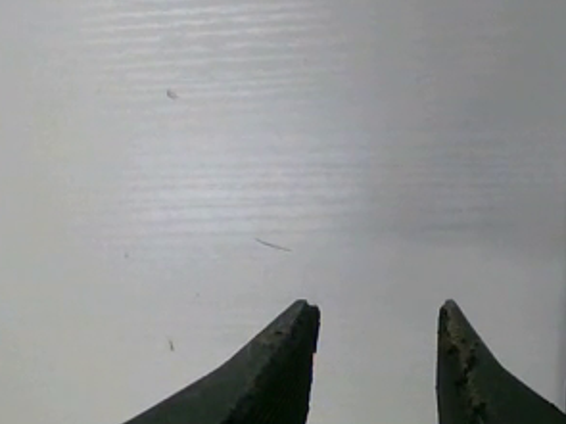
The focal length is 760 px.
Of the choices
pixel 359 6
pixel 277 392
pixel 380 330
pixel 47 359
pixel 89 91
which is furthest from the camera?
pixel 47 359

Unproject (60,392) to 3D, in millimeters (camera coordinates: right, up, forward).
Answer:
(-80, -66, 289)

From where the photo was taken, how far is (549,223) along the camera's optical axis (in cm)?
23.0

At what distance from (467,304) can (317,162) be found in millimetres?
71

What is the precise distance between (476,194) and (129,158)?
4.19 inches

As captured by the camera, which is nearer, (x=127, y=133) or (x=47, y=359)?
(x=127, y=133)

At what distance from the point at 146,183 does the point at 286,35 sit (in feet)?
0.214

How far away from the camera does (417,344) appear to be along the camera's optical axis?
25.9 centimetres

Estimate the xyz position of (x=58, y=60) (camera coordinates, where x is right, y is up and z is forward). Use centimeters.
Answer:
(-6.2, 4.3, 22.6)

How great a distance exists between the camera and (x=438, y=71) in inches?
8.33

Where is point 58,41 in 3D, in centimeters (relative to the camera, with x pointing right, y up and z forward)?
(-6.2, 4.8, 22.3)

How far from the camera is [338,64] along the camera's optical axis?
0.215 m

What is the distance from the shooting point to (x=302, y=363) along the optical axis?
13.3 centimetres

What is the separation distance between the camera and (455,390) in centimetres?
10.3

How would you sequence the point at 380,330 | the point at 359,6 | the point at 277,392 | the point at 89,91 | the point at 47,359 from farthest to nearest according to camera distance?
1. the point at 47,359
2. the point at 380,330
3. the point at 89,91
4. the point at 359,6
5. the point at 277,392

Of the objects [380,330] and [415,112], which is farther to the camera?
[380,330]

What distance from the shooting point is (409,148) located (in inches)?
8.82

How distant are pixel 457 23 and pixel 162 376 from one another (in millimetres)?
162

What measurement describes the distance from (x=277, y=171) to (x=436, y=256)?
5.8 cm

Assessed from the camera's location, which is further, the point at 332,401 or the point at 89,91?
the point at 332,401

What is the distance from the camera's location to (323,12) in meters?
0.208

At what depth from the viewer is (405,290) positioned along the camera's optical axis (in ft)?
0.816

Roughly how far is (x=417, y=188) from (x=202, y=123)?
0.067 meters
